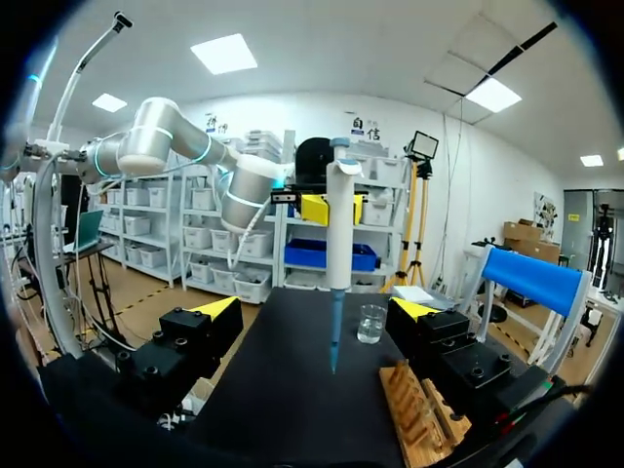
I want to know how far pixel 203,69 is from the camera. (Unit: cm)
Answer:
162.8 centimeters
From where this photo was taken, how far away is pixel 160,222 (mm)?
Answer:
2483 millimeters
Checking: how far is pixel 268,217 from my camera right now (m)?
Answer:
1.912 meters
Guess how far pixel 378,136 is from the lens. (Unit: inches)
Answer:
90.5 inches
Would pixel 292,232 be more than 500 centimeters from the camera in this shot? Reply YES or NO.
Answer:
NO
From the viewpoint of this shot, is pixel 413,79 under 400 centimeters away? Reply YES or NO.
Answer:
YES
